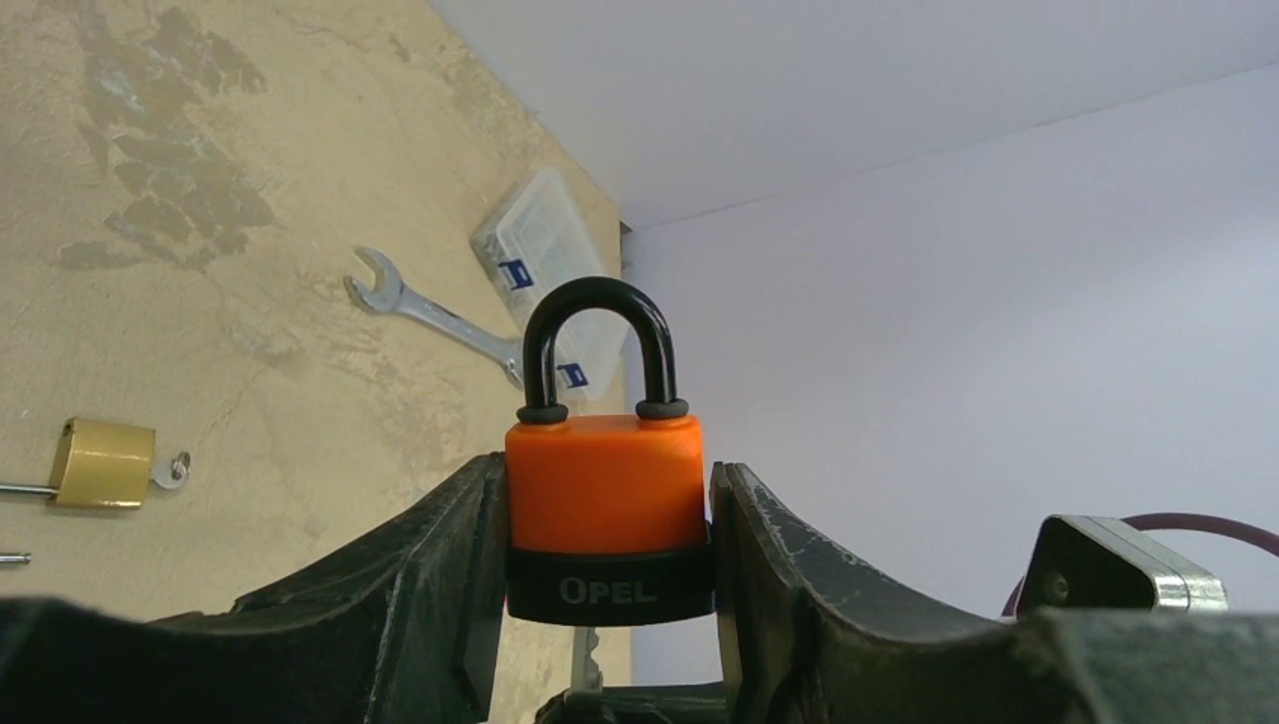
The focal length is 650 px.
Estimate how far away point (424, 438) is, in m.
0.474
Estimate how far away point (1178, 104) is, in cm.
70.5
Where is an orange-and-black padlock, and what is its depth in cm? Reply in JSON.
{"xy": [610, 561], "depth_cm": 12.2}
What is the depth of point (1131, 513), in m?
0.609
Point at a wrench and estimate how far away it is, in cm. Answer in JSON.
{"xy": [388, 300], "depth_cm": 45.4}
